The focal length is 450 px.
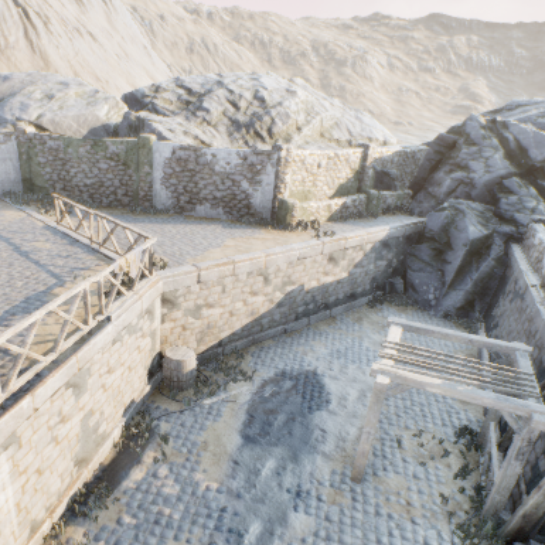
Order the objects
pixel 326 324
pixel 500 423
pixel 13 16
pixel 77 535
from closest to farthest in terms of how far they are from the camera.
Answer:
pixel 77 535 → pixel 500 423 → pixel 326 324 → pixel 13 16

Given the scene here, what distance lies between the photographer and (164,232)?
1775 cm

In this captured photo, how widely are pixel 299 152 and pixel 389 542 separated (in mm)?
15731

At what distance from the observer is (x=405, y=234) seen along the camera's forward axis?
22.4m

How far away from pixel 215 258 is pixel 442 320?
11.0m

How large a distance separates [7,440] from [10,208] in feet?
52.3

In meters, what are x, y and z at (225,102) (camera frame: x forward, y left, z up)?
(28.48, 3.03, 9.92)

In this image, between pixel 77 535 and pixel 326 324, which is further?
pixel 326 324

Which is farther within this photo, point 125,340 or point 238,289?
point 238,289

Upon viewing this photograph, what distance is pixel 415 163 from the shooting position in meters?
28.0

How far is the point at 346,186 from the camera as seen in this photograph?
2384 cm

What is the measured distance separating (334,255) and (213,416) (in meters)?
9.07

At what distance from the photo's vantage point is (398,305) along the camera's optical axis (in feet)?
71.3

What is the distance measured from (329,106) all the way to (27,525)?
104 feet

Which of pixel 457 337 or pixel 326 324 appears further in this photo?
pixel 326 324

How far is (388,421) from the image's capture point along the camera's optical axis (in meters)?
13.1

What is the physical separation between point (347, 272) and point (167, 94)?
16973 mm

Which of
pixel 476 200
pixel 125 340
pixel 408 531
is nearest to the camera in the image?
pixel 408 531

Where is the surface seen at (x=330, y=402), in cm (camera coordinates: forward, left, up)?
(1366, -169, -397)

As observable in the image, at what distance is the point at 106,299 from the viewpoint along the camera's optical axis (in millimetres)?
11114

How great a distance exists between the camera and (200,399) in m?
12.9

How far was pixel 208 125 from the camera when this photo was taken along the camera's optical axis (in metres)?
26.6

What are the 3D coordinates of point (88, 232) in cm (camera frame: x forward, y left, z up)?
(1535, 646, 137)
